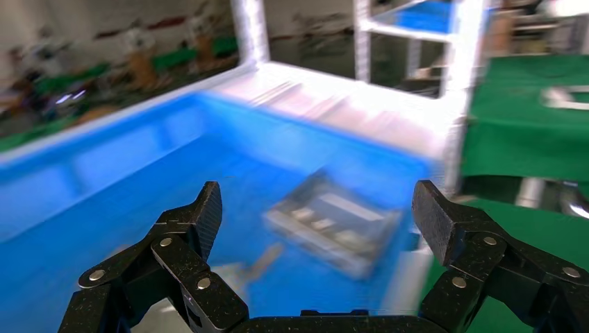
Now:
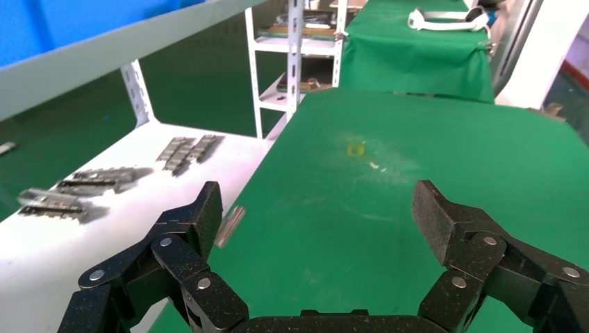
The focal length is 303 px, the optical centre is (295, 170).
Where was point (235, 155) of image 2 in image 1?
hidden
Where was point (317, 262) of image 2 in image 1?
out of view
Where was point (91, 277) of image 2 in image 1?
on the gripper
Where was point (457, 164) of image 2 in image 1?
out of view
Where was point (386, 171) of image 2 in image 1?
out of view
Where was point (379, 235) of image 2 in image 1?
out of view
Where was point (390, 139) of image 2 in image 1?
hidden
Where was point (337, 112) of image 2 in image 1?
hidden
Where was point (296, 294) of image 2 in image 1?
out of view
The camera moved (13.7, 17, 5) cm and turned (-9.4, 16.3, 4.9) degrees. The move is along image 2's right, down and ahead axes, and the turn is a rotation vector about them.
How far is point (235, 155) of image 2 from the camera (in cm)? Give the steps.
Match in image 1: hidden, so can't triangulate
Estimated depth ≈ 82.4 cm
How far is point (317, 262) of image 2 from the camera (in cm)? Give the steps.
Match in image 1: out of view, so can't triangulate
Estimated depth ≈ 41.8 cm
